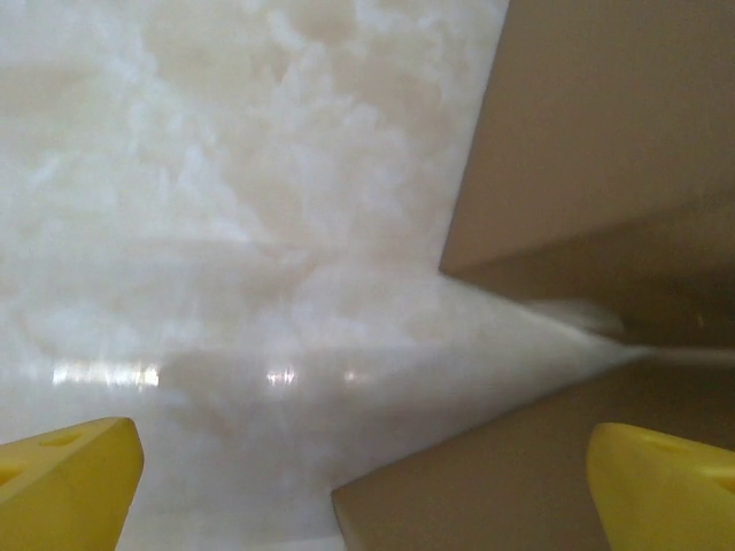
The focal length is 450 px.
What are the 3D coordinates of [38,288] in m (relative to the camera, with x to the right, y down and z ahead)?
(-0.141, 0.004, 0.196)

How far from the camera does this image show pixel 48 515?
69 millimetres

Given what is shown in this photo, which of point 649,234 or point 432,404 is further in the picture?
point 432,404

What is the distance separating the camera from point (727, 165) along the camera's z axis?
0.317 ft

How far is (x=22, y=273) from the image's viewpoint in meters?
0.20

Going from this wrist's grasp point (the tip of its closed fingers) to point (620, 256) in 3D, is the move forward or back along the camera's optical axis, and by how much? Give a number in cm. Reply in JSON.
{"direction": "forward", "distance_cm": 4.5}

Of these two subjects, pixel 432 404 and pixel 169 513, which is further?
pixel 432 404

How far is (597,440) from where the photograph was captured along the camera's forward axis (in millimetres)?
91

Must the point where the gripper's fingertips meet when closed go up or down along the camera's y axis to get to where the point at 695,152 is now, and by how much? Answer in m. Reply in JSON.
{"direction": "up", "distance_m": 0.064}

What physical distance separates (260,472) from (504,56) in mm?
249

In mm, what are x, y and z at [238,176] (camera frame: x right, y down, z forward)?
(-60, -51, 224)

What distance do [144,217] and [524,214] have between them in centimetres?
16.8

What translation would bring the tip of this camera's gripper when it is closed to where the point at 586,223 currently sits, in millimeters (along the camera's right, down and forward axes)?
(67, -51, 41)

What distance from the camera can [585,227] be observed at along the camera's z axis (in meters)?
0.14

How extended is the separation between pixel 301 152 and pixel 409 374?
128 mm

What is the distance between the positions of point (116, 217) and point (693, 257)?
222 mm

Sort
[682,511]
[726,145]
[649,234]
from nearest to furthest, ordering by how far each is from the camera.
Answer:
[682,511] < [726,145] < [649,234]

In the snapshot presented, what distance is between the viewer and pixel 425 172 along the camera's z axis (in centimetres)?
25.0

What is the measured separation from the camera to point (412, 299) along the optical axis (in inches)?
9.42

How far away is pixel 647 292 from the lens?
6.31 inches

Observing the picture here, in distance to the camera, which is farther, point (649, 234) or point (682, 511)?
point (649, 234)

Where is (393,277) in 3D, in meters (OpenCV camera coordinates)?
(0.018, -0.001, 0.238)

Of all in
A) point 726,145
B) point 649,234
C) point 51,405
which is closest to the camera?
point 726,145

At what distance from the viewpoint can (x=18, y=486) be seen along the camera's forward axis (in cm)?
6.5

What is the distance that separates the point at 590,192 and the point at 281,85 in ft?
0.55

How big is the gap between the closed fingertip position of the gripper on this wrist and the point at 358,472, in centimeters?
14.0

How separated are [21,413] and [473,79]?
284mm
